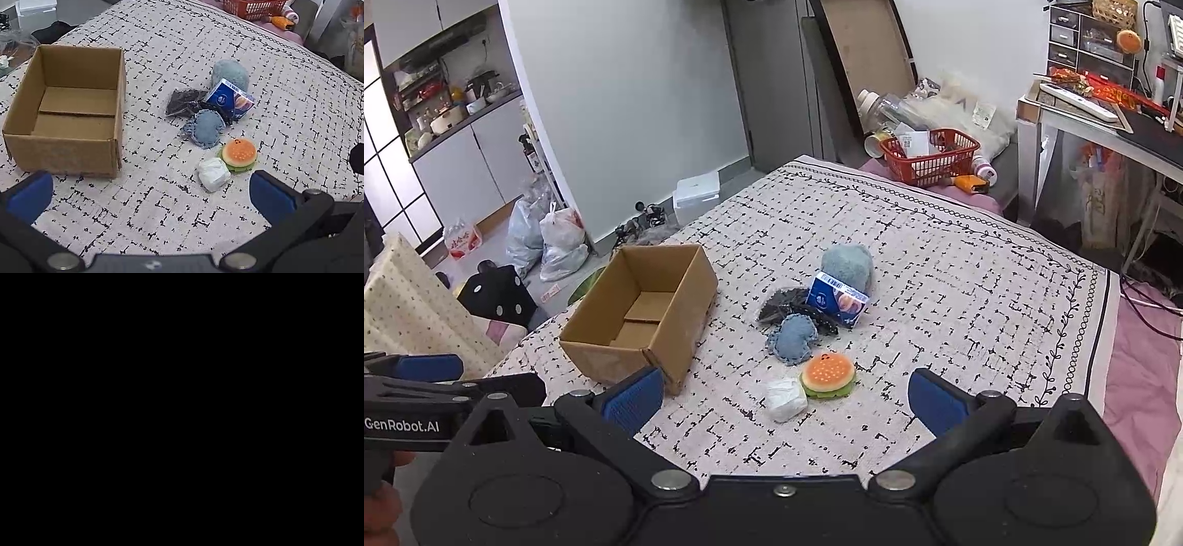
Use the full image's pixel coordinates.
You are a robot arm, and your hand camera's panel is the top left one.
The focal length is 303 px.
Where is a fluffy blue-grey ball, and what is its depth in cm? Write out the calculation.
Pixel: (231, 73)
Endpoints: (211, 72), (249, 76)
Span in the image = sqrt((249 - 211)^2 + (76 - 72)^2) = 38 px
Actual span: about 7.1 cm
Distance from the camera = focal length * actual span / span in the image = 303 * 7.1 / 38 = 56.6 cm
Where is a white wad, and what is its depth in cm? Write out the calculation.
Pixel: (212, 174)
Endpoints: (199, 181), (227, 167)
Span in the image = sqrt((227 - 199)^2 + (181 - 167)^2) = 31 px
Actual span: about 4.5 cm
Distance from the camera = focal length * actual span / span in the image = 303 * 4.5 / 31 = 44.0 cm
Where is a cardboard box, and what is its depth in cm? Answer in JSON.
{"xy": [68, 110], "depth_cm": 51.9}
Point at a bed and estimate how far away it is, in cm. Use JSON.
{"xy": [298, 73], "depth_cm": 65.0}
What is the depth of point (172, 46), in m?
0.678
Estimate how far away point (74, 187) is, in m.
0.424
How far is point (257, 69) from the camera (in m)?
0.653
